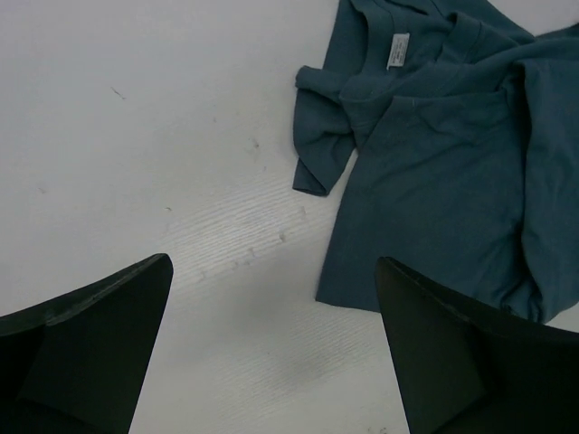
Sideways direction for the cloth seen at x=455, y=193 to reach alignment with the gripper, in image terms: left.
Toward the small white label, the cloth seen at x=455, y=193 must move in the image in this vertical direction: up.
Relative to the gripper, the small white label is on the right.
